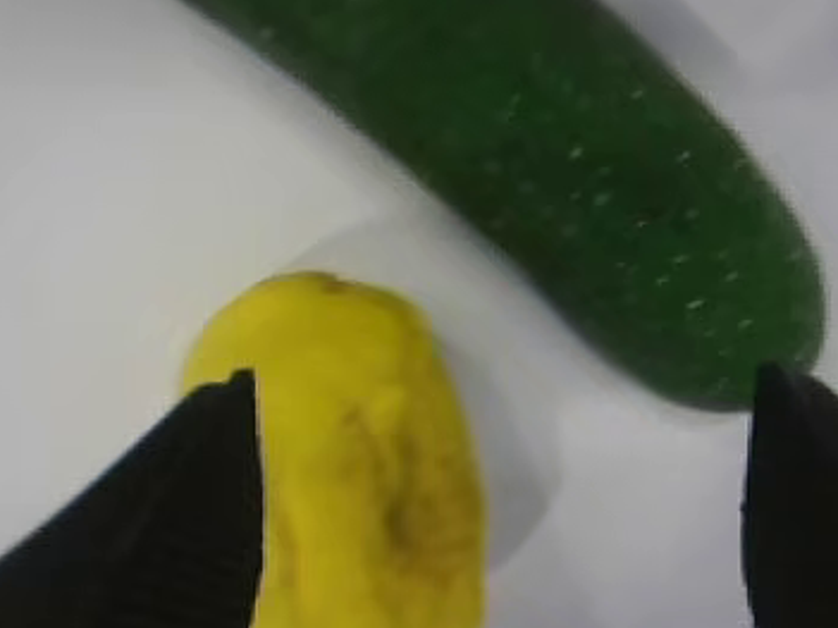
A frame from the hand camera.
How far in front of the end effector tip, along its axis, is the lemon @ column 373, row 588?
~32 mm
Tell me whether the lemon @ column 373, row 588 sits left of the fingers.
yep
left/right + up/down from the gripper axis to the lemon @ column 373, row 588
left: 18 mm, down: 48 mm
